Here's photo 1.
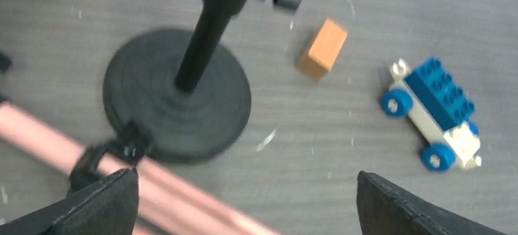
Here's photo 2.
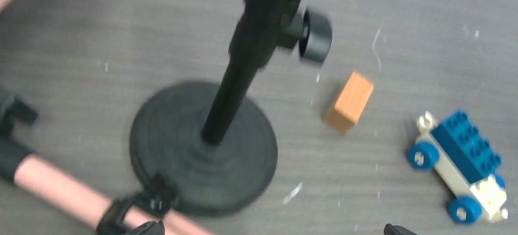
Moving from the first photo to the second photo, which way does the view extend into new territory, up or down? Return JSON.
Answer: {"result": "up"}
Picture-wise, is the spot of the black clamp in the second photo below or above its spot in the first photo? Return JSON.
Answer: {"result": "below"}
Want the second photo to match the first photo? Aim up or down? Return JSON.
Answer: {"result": "down"}
